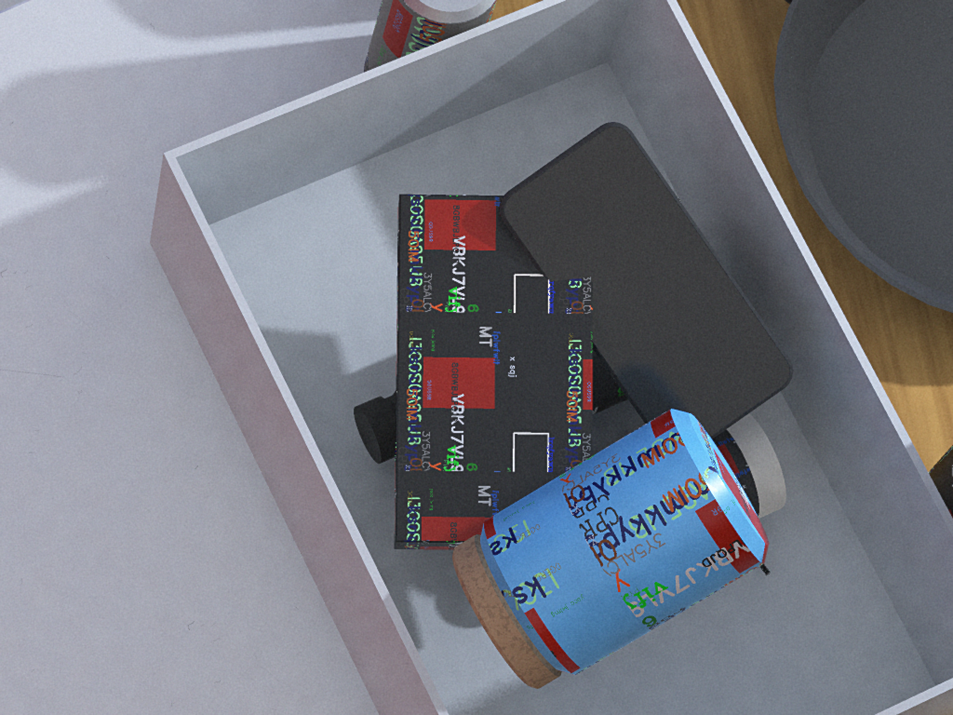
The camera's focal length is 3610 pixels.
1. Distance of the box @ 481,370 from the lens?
168 centimeters
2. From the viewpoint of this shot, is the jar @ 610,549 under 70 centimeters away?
no
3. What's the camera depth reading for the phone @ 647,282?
169 centimeters
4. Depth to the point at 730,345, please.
169 centimeters
